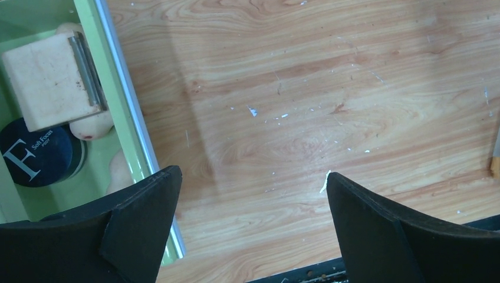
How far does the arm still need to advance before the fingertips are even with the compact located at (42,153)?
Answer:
51 mm.
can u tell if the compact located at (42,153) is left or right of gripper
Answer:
Left.
